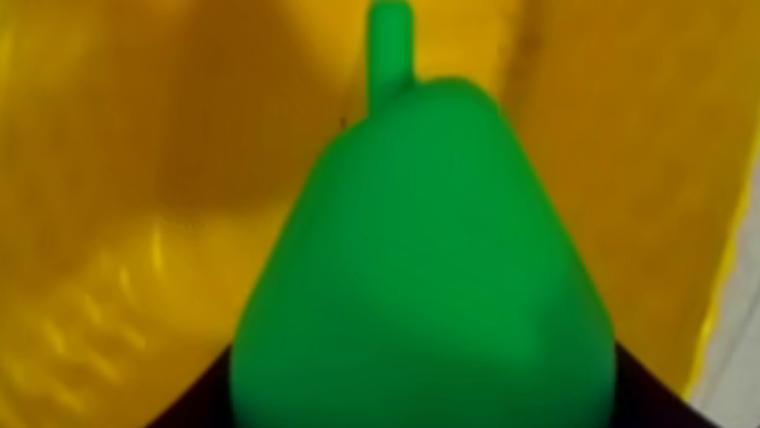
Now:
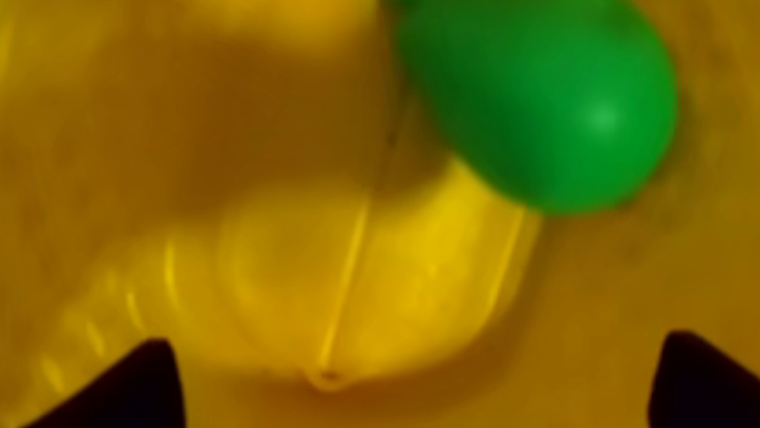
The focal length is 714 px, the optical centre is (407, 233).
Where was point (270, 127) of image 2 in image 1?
[237, 119]
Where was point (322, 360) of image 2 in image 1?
hidden
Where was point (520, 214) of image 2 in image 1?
hidden
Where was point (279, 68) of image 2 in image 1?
[241, 67]
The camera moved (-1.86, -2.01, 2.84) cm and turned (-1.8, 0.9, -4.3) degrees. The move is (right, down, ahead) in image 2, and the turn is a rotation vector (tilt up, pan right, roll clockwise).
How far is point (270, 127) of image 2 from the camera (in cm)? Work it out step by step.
Match in image 1: (237, 119)
Lens distortion: small
Without the rotation = (237, 119) rotated by (1.8, -0.9, 4.3) degrees = (234, 82)
Shift in y = 82 − 127 = -45 px
Pixels from centre = 82 − 233 = -151 px
Depth = (focal length × move down − pixels from centre × move ahead) ÷ shift = (714 × (-2.01) − (-151) × 2.84) ÷ (-45) = (-1435.14 − (-428.84)) ÷ (-45) = -1006.3 ÷ (-45) = 22.4 cm
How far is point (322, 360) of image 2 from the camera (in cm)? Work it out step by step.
Match in image 1: hidden, so can't triangulate
Estimated depth ≈ 24.2 cm
